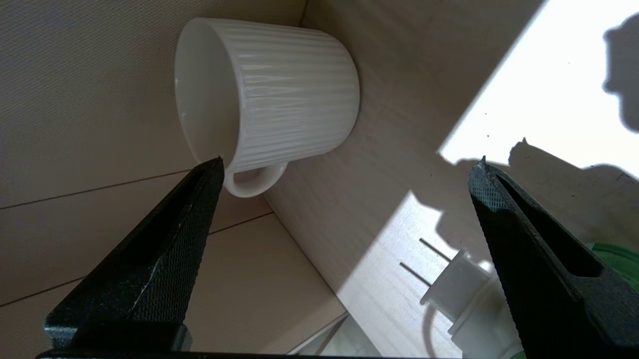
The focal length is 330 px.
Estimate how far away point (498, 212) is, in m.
0.098
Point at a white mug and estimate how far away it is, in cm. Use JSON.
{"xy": [279, 95], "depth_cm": 17.8}
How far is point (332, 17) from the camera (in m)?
0.223
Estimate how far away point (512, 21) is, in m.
0.148
